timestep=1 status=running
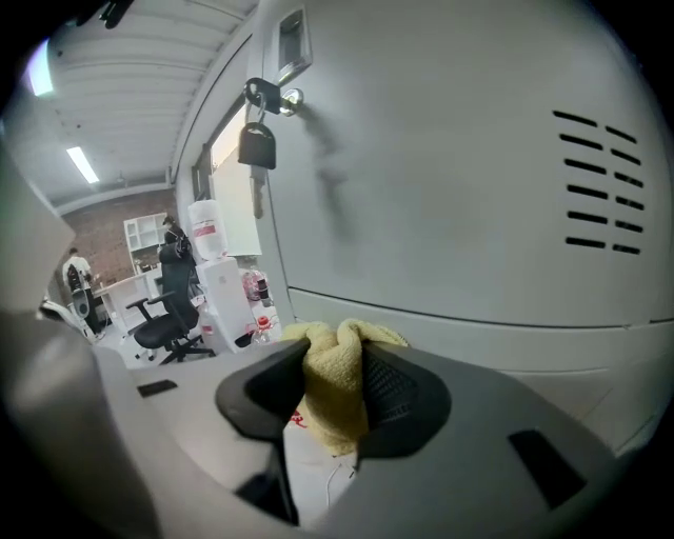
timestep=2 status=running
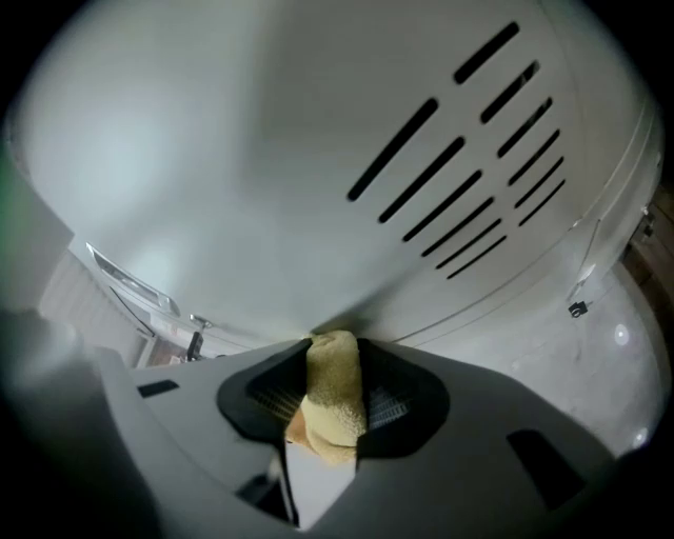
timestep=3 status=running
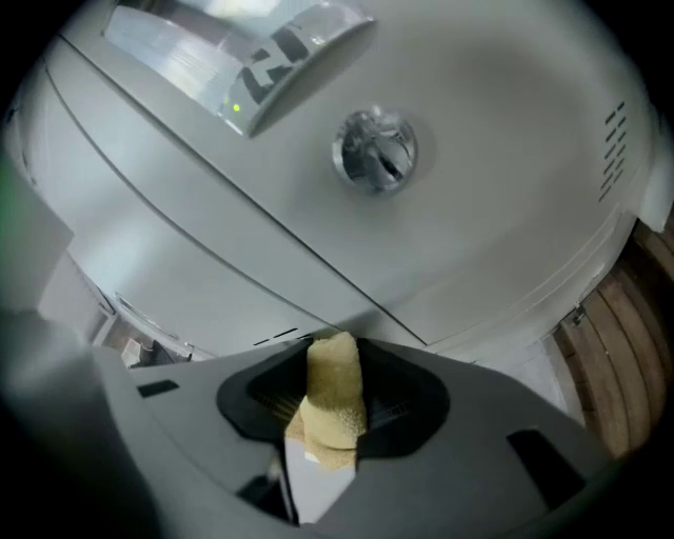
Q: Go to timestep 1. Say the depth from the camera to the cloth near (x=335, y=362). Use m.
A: Seen from the camera, the cloth near (x=335, y=362) lies at a depth of 0.075 m.
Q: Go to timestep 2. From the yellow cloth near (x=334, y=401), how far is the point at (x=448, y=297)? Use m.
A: Between the yellow cloth near (x=334, y=401) and the point at (x=448, y=297), the distance is 0.091 m.
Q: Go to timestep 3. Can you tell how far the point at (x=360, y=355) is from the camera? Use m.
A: Along the camera's viewing axis, the point at (x=360, y=355) is 0.099 m out.
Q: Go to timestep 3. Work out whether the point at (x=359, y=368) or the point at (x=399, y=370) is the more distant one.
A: Looking at the point at (x=359, y=368) and the point at (x=399, y=370), the one further back is the point at (x=359, y=368).
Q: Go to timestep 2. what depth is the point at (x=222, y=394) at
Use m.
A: The distance between the camera and the point at (x=222, y=394) comes out to 0.041 m.
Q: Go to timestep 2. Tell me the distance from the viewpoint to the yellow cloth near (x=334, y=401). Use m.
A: Relative to the camera, the yellow cloth near (x=334, y=401) sits at a depth of 0.080 m.
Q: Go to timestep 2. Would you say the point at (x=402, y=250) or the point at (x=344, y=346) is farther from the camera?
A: Looking at the point at (x=402, y=250) and the point at (x=344, y=346), the one further back is the point at (x=344, y=346).
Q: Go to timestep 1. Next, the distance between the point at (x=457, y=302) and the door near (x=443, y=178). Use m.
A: Measured point to point, the point at (x=457, y=302) and the door near (x=443, y=178) are 0.060 m apart.
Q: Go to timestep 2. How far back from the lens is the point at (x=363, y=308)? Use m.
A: The camera is separated from the point at (x=363, y=308) by 0.079 m.
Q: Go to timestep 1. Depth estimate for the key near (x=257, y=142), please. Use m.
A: Along the camera's viewing axis, the key near (x=257, y=142) is 0.068 m out.
